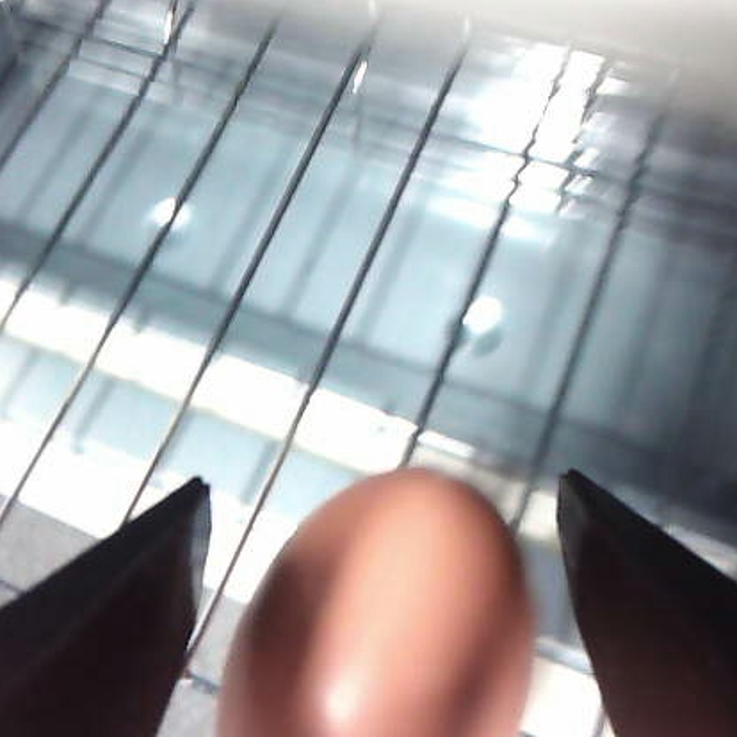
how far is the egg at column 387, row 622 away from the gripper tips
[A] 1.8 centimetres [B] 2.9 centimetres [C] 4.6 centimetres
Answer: [A] 1.8 centimetres
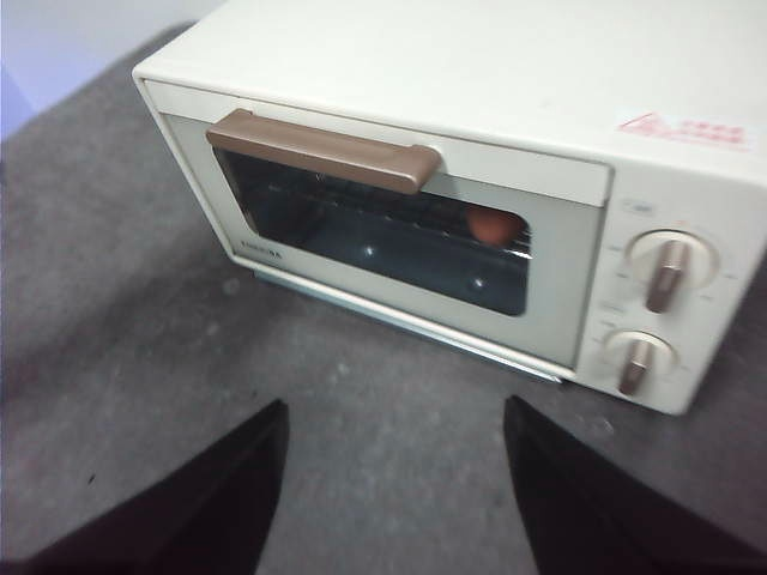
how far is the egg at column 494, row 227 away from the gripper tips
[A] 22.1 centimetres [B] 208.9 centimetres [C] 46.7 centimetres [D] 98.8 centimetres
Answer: [A] 22.1 centimetres
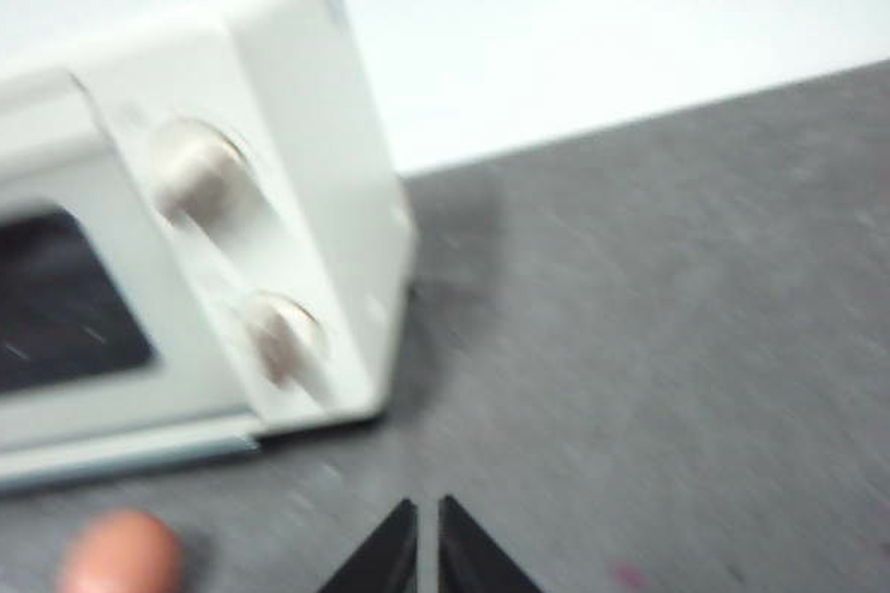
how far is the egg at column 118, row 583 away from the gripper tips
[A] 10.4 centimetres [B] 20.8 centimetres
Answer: [B] 20.8 centimetres
